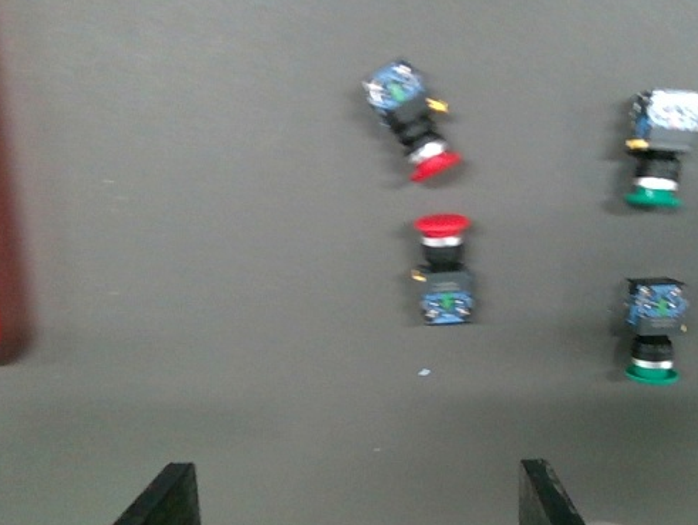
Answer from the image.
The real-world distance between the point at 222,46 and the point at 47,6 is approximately 12 centimetres.
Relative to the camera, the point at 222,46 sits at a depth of 40 centimetres.
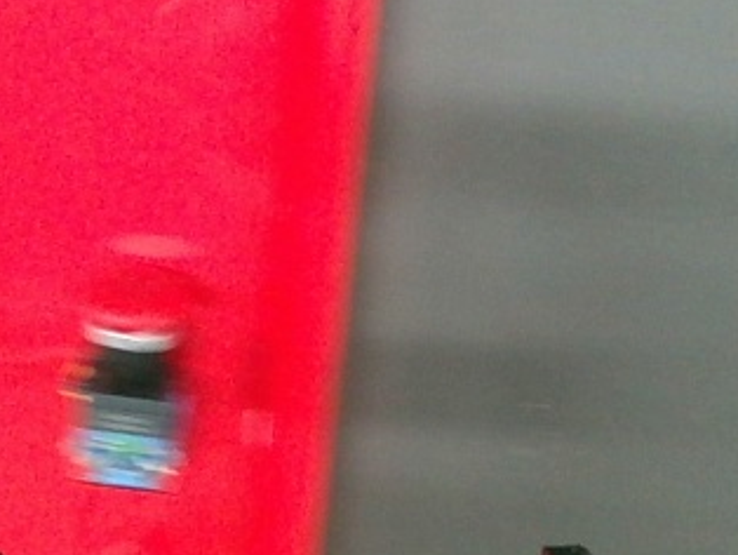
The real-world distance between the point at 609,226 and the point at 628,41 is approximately 7 centimetres.
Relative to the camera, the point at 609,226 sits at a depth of 33 centimetres.
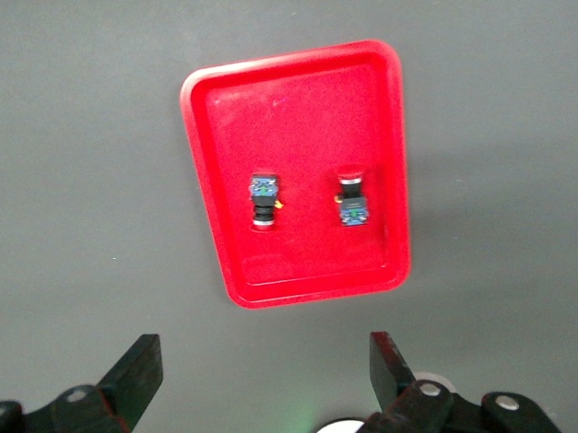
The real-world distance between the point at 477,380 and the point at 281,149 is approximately 52 centimetres.
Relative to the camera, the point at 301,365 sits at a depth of 59 centimetres.
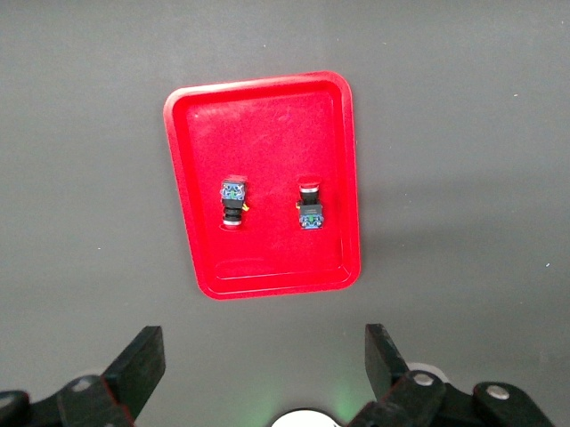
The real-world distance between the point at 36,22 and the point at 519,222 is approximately 78 centimetres.
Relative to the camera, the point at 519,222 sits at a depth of 56 centimetres.
